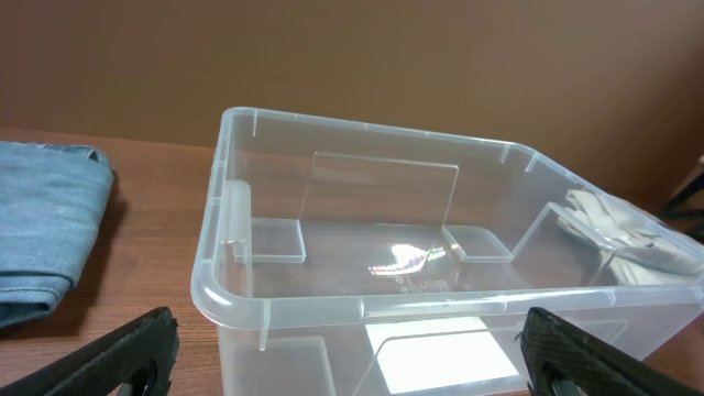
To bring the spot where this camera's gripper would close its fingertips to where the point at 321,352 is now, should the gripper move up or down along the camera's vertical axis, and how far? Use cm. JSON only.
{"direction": "down", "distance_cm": 4.3}

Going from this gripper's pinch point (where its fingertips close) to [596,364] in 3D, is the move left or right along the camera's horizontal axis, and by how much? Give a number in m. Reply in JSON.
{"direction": "right", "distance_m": 0.047}

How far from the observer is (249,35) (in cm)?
49.8

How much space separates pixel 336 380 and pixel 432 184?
306mm

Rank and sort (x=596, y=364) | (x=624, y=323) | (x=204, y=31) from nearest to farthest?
(x=596, y=364) < (x=624, y=323) < (x=204, y=31)

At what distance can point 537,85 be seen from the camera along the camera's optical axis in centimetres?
63.7

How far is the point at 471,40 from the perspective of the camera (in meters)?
0.566

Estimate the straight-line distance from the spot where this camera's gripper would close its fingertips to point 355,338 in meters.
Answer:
0.090

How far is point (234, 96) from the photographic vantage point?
21.30 inches

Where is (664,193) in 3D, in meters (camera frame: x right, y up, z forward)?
(0.778, 0.016, 0.877)

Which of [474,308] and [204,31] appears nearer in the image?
[474,308]

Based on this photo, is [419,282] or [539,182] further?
[539,182]

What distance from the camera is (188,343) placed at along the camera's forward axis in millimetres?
275

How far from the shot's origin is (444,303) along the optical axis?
0.175 meters

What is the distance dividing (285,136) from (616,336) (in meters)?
0.337

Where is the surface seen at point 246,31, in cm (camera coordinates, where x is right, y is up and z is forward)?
(-14.7, 23.5, 49.6)

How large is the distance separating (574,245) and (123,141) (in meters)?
0.623

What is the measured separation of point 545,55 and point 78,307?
0.719 meters

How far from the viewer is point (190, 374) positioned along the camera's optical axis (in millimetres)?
256

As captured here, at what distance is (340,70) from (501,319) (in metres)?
0.453

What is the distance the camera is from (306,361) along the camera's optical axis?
0.595ft

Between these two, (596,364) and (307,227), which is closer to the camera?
(596,364)

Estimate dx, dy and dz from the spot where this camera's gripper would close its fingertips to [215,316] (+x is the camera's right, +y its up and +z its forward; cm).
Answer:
(-5.5, -1.4, 5.0)

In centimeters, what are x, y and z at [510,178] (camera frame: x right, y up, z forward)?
(21.2, 2.8, 47.4)

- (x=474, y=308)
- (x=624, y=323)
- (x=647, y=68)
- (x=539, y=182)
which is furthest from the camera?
(x=647, y=68)

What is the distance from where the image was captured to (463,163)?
454mm

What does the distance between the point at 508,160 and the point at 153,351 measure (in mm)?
465
